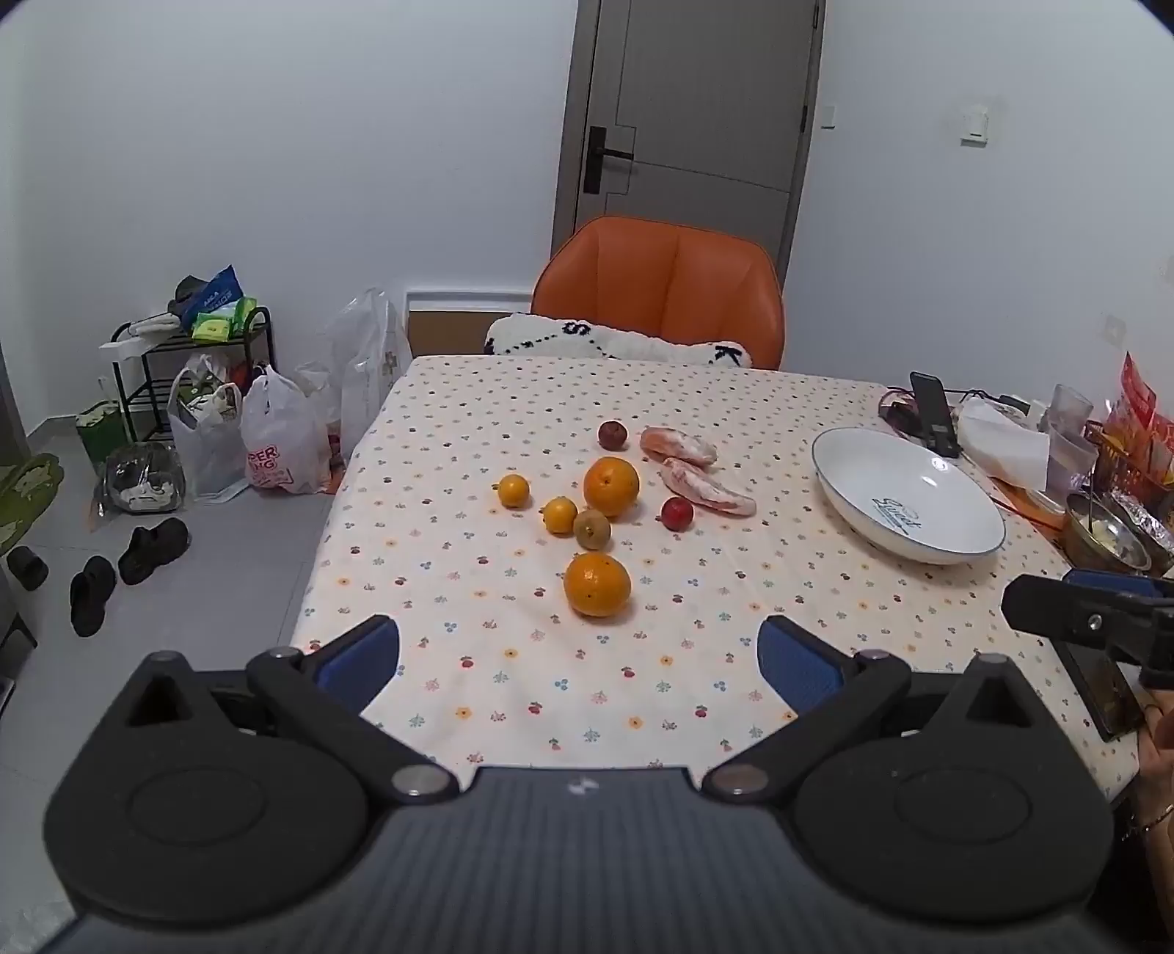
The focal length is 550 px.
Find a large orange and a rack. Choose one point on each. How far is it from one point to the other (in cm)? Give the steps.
Large orange: pixel (609, 481), depth: about 39.6 cm
Rack: pixel (152, 395), depth: about 166.0 cm
Offset in the image plane: about 176.6 cm
Depth offset = 166.0 - 39.6 = 126.4 cm
Distance = sqrt(offset in the image plane^2 + depth offset^2) = sqrt(176.6^2 + 126.4^2) = 217.2 cm
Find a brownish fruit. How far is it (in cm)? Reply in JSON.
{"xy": [613, 435], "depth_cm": 49.3}
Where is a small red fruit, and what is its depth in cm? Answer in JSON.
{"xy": [679, 511], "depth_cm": 40.4}
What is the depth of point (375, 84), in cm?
130.8
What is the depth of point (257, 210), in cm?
145.6
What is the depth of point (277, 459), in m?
1.427
